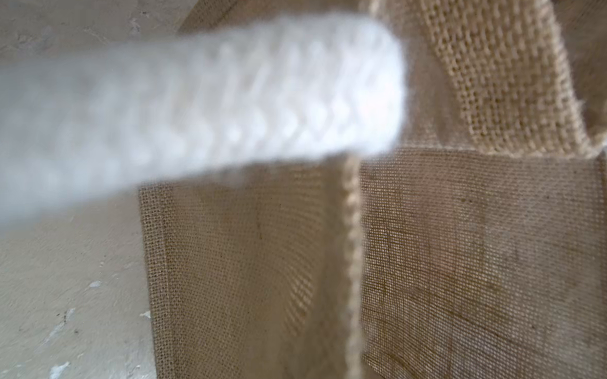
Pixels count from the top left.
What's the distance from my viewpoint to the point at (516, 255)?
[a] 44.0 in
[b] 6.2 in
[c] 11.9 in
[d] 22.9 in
b
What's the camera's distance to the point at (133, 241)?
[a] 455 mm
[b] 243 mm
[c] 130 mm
b
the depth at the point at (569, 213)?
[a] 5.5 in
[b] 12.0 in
a
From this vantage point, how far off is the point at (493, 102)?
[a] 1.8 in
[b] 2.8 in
b
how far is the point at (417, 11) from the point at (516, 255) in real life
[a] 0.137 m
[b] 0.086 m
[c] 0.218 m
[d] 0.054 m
a
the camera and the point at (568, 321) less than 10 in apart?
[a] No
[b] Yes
b
